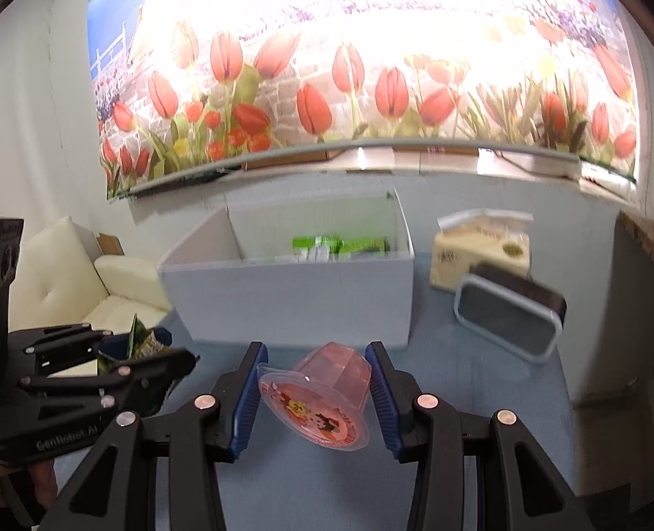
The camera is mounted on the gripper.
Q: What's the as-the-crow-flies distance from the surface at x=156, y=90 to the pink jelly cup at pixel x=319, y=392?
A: Approximately 71.0cm.
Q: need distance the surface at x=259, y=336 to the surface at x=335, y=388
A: It's about 23.8cm.
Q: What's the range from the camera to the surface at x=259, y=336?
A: 30.8cm from the camera.
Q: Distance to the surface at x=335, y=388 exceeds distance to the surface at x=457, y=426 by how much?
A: By about 2.6cm.
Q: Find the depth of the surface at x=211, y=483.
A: Depth: 4.6cm.
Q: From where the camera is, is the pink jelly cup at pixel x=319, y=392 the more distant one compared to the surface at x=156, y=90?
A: no
